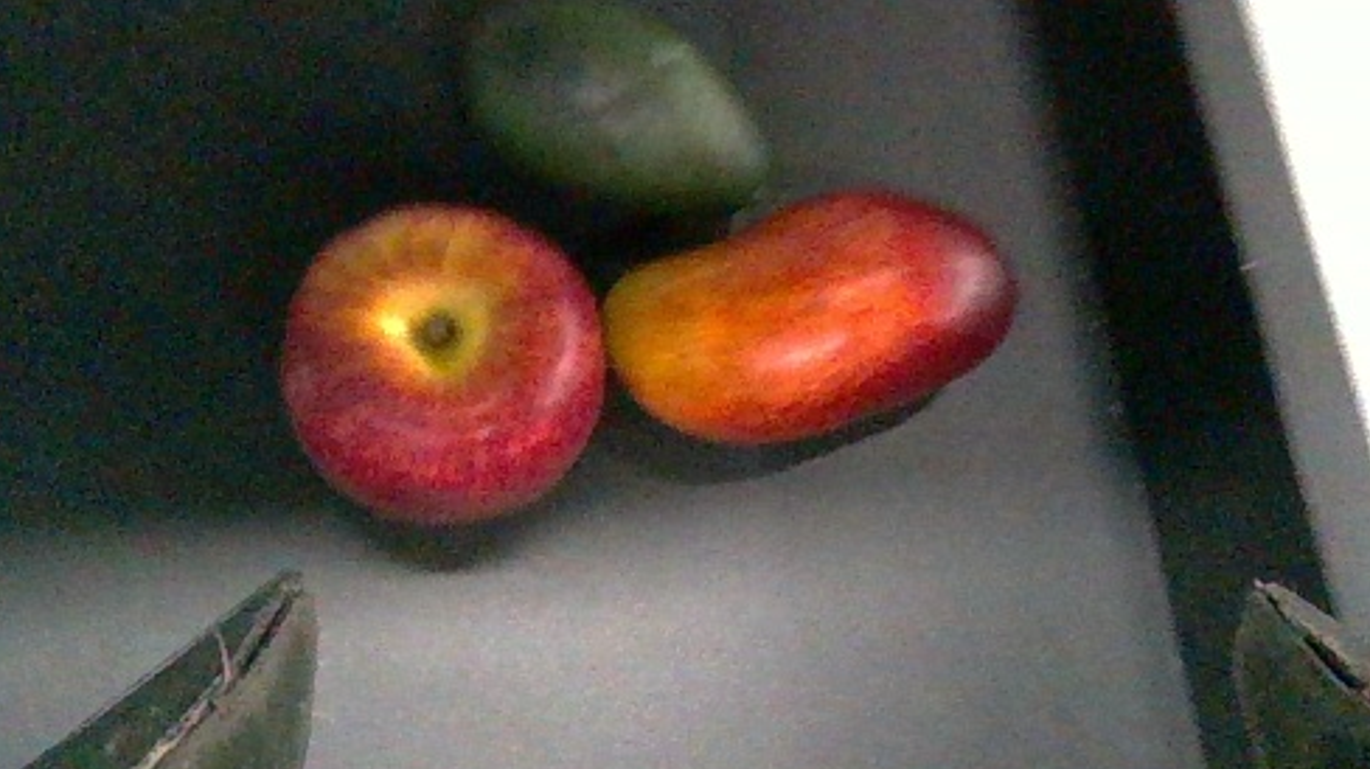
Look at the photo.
How wide is the red apple seen at (442, 343), so I know how far to open the claw? No need to be exact. Answer: 0.07 m.
In terms of depth, which comes first from the camera: the red apple seen at (442, 343) or the green fruit seen at (590, 91)? Answer: The red apple.
Measure the width of the red-orange oval fruit seen at (854, 301) from the image. No need to be exact. Answer: 0.06 m.
